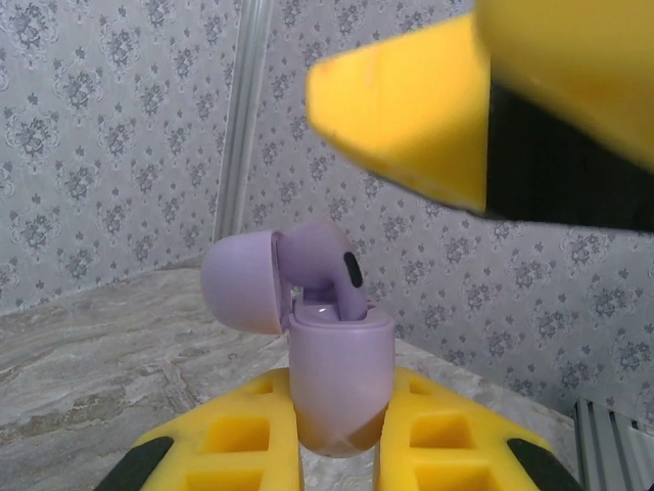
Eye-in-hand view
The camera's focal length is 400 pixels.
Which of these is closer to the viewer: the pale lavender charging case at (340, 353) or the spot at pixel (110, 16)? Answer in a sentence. Measured from the camera, the closer of the pale lavender charging case at (340, 353) and the spot at pixel (110, 16) is the pale lavender charging case at (340, 353).
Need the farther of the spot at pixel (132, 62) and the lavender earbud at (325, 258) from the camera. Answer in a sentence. Of the spot at pixel (132, 62) and the lavender earbud at (325, 258), the more distant from the viewpoint is the spot at pixel (132, 62).
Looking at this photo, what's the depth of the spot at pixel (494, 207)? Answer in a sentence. In camera coordinates, the spot at pixel (494, 207) has a depth of 12.4 cm.
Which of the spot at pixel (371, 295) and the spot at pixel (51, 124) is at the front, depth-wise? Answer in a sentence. Of the spot at pixel (51, 124) and the spot at pixel (371, 295), the one nearer the lens is the spot at pixel (51, 124).
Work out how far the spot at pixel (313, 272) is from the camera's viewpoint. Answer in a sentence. The range from the camera to the spot at pixel (313, 272) is 7.5 cm.
